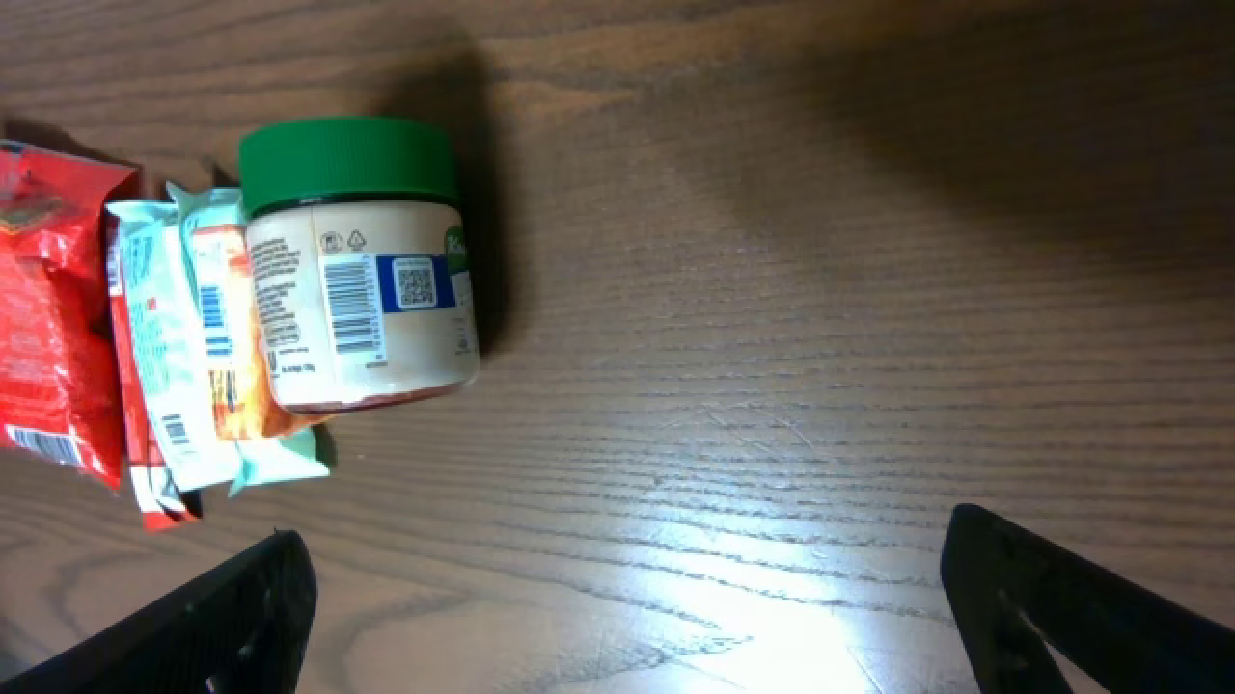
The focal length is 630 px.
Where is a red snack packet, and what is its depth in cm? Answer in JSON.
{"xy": [62, 423], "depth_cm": 29.2}
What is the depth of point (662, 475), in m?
0.215
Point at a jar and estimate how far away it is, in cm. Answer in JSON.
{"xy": [354, 238], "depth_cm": 18.0}
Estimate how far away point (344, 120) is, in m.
0.181
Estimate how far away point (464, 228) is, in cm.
23.2
